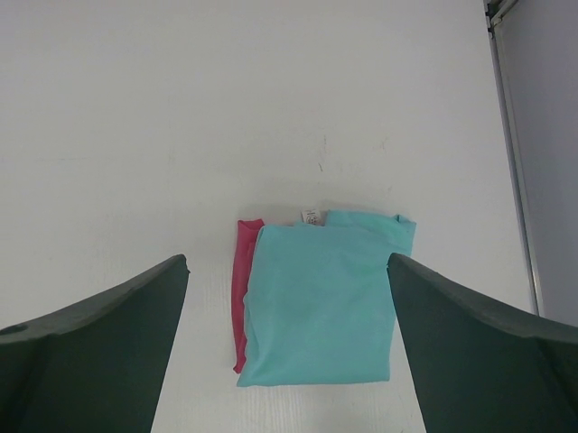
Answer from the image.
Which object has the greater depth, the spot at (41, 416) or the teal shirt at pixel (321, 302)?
The teal shirt at pixel (321, 302).
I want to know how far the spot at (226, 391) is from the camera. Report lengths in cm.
Approx. 46.4 cm.
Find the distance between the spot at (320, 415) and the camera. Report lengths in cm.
Approx. 46.7 cm.
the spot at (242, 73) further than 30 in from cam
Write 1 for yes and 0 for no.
0
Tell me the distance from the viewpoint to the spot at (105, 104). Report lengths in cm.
Approx. 50.9 cm.
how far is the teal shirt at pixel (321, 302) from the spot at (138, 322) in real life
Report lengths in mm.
Approx. 322 mm.
